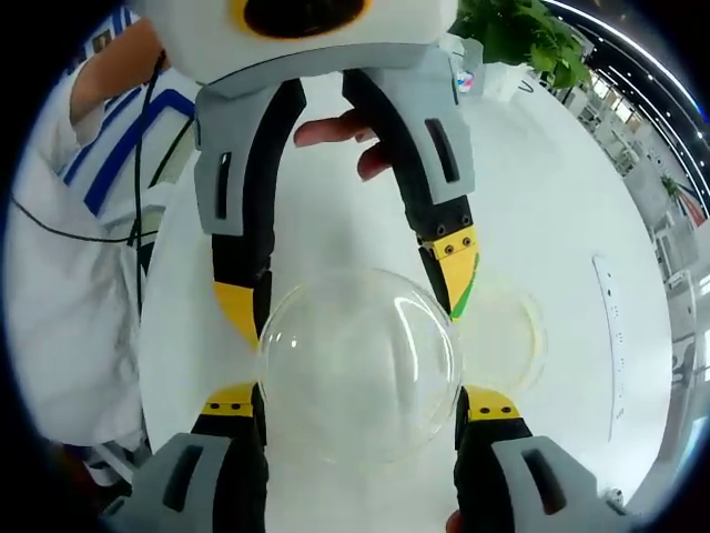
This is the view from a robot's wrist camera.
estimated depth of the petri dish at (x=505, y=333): 17.8 centimeters.
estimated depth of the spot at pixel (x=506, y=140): 29.0 centimeters.
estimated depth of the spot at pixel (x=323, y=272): 18.7 centimeters.
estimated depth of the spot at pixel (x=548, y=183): 26.4 centimeters.
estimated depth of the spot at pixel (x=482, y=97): 35.0 centimeters.
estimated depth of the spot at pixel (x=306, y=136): 10.7 centimeters.
